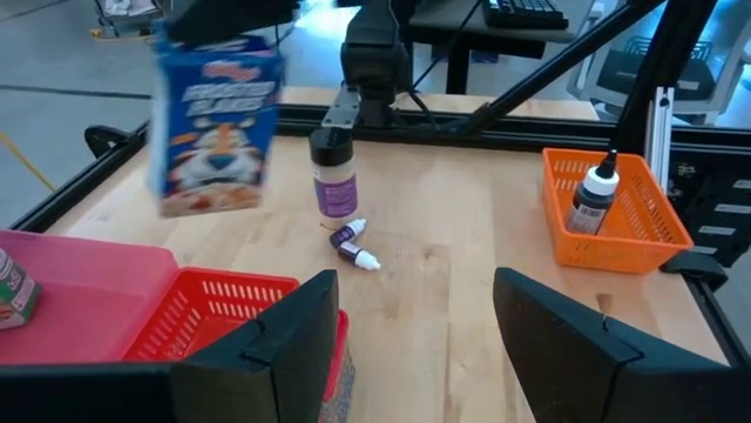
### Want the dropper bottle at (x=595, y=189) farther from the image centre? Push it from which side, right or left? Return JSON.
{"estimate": "left"}

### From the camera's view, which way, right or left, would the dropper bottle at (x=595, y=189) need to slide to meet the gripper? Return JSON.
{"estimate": "left"}

